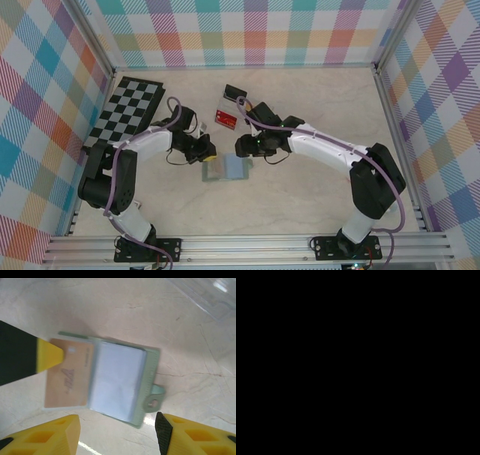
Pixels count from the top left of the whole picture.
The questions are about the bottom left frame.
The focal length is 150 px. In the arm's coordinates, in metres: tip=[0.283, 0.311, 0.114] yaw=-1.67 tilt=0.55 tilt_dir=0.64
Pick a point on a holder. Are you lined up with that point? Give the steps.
Holder: pixel (121, 385)
Going straight down, the gripper lands at: (147, 390)
Error right in the picture ≈ -0.033 m
Error up in the picture ≈ 0.005 m
Picture right, in the arm's axes = (cos(yaw), sin(yaw)) = (cos(-1.67), sin(-1.67)) = (-0.099, -0.995)
Picture up, in the arm's axes = (-sin(yaw), cos(yaw)) = (0.995, -0.099)
Move = error right × picture right + error up × picture up = -0.033 × (-0.099, -0.995) + 0.005 × (0.995, -0.099) = (0.008, 0.032) m
Target = tip + move = (0.283, 0.311) + (0.008, 0.032) = (0.291, 0.343) m
Length of the move = √(0.008² + 0.032²) = 0.033 m
Lined up (within 0.02 m)? 0.033 ≥ 0.02, so no
